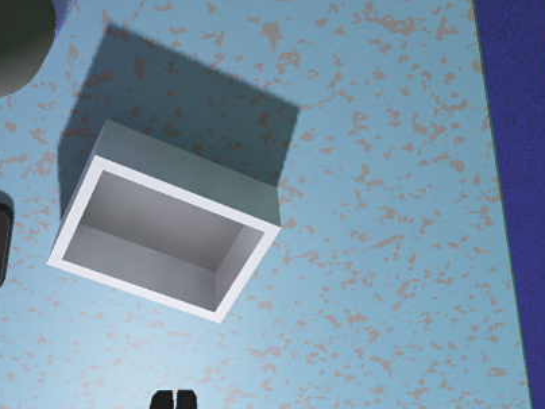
1. Can you tell me which is farther away, the spot at pixel x=337, y=288 or the spot at pixel x=62, y=132?
[A] the spot at pixel x=62, y=132
[B] the spot at pixel x=337, y=288
B
2. Work out how far the tray near x=163, y=227 is from the camera's viewpoint.
[A] 1418 millimeters
[B] 463 millimeters
[C] 264 millimeters
[D] 810 millimeters
B
3. Tell which is farther away: the spot at pixel x=289, y=281 or the spot at pixel x=89, y=184.
[A] the spot at pixel x=89, y=184
[B] the spot at pixel x=289, y=281
B
